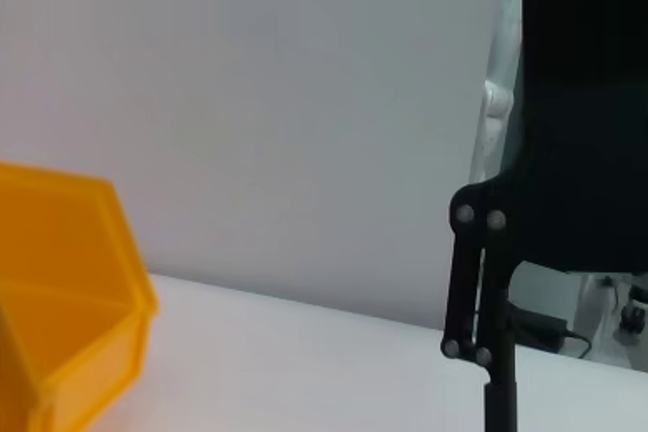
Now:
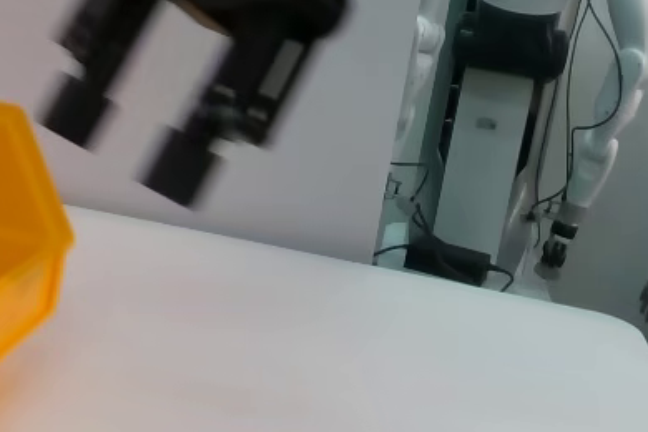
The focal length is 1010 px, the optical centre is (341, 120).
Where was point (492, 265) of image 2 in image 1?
[569, 331]
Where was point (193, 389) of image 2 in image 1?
out of view
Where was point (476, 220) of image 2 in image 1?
[551, 285]
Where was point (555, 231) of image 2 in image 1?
[633, 296]
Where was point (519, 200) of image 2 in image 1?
hidden
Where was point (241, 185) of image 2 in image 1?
[315, 252]
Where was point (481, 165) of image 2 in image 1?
hidden
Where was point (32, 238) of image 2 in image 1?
[120, 306]
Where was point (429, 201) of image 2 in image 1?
hidden
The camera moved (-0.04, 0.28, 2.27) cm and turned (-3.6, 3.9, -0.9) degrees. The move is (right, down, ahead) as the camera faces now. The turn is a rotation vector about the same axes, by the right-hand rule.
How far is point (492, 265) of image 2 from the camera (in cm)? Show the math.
Same point in image 1: (569, 331)
Lens distortion: small
Without the rotation = (569, 331) rotated by (3.6, -3.9, 0.9) degrees = (493, 266)
Disparity in x = 493 − 492 = 1 px, too small to triangulate
Depth by eye ≈ 250.8 cm
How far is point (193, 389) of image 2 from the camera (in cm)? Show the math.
Same point in image 1: out of view, so can't triangulate
Depth by eye ≈ 49.5 cm
